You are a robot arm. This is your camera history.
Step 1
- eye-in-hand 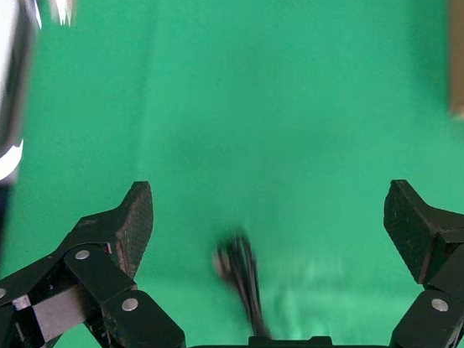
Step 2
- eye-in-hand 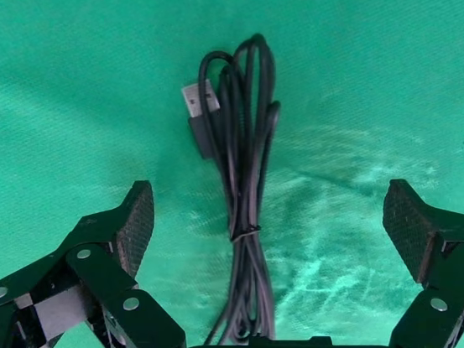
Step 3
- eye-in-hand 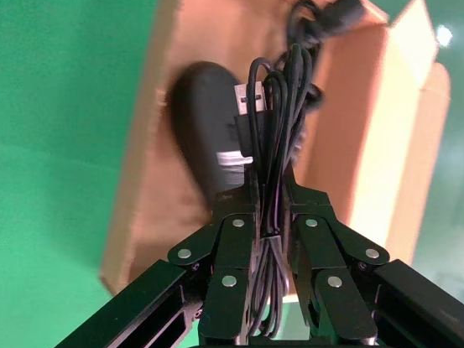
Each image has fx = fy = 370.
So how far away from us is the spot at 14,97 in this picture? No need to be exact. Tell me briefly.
Its depth is about 20 cm.
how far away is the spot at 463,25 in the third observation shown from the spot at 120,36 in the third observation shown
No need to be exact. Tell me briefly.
Somewhere around 45 cm.
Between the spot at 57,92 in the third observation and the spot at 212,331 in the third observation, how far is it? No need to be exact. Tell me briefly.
18 cm
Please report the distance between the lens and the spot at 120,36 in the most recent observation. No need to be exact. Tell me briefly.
23 cm from the camera.
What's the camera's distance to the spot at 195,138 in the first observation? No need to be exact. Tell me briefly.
Looks like 33 cm.
